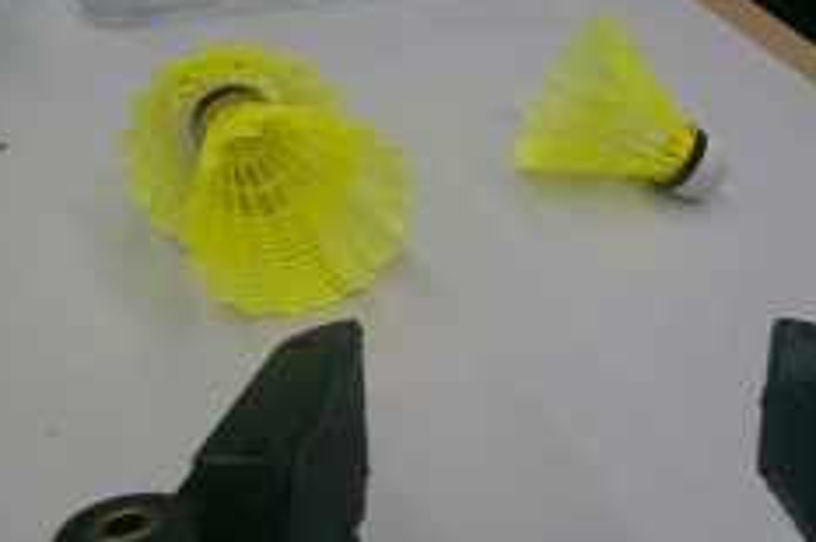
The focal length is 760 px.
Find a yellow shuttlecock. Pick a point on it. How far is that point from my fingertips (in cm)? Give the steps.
Where the fingertips would meet: at (559, 384), depth: about 11.2 cm
Yellow shuttlecock: at (607, 127), depth: about 27.8 cm
Forward = object depth - fingertip depth = 27.8 - 11.2 = 16.6 cm
Right of the fingertips: about 3.1 cm
Down from the fingertips: about -8.2 cm
Straight-line distance = sqrt(forward^2 + right^2 + down^2) = sqrt(16.6^2 + 3.1^2 + (-8.2)^2) = 18.8 cm
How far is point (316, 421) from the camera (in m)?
0.075
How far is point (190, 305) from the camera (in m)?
0.217
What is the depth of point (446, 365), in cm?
22.6
